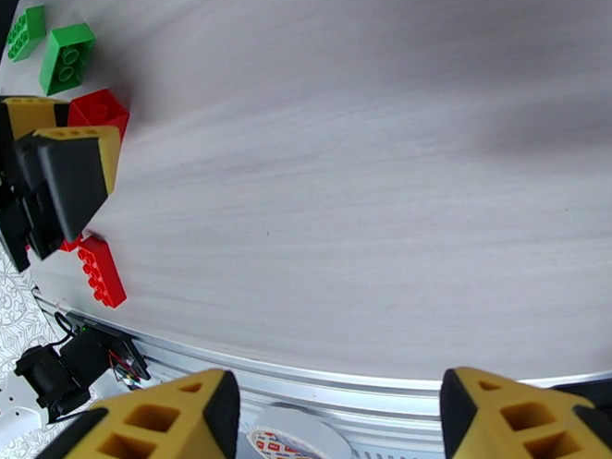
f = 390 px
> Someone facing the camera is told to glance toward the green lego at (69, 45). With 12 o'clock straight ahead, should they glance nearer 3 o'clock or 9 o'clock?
3 o'clock.
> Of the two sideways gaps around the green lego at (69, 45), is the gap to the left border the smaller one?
Yes.
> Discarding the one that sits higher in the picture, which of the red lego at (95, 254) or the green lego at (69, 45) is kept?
The red lego.
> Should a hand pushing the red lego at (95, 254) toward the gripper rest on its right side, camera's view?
No.
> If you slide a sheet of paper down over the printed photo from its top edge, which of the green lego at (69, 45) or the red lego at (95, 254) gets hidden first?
The green lego.
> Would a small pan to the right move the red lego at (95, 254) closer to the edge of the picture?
Yes.
